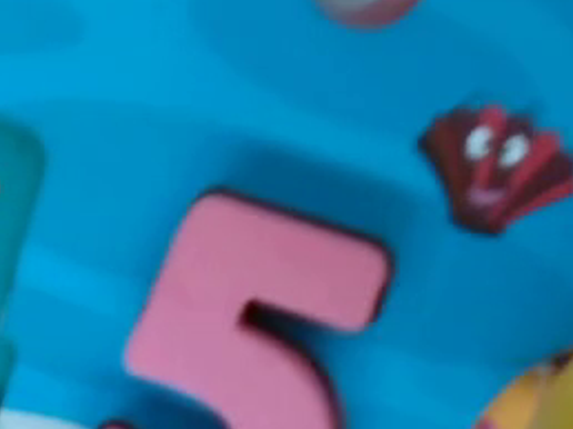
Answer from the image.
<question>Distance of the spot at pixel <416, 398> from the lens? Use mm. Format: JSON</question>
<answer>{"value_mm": 153}</answer>
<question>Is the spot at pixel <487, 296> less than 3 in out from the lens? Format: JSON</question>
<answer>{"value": false}</answer>
